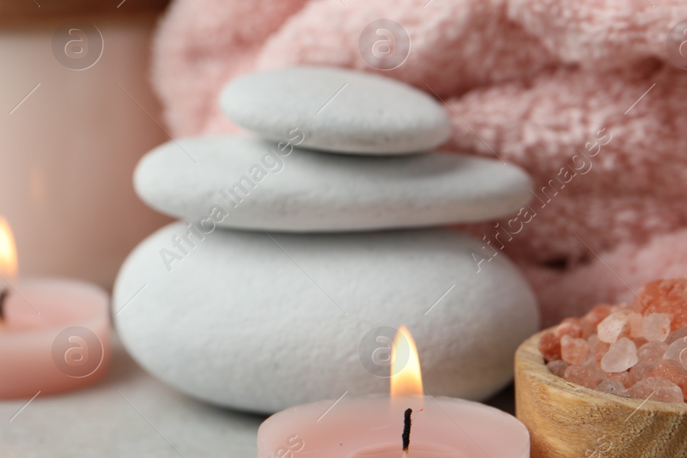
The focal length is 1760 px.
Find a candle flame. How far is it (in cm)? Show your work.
Pixel: (405, 366)
Opposite edges: (403, 327), (406, 397)
Size in pixels = sqrt((406 - 403)^2 + (397 - 327)^2) = 70 px
True size ≈ 1.1 cm
Distance from the camera = focal length * true size / size in pixels = 1760 * 1.1 / 70 = 27.7 cm
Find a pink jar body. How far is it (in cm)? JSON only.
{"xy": [14, 149], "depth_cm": 35.4}
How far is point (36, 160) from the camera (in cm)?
35.5
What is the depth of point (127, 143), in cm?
36.1
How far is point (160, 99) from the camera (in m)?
0.364
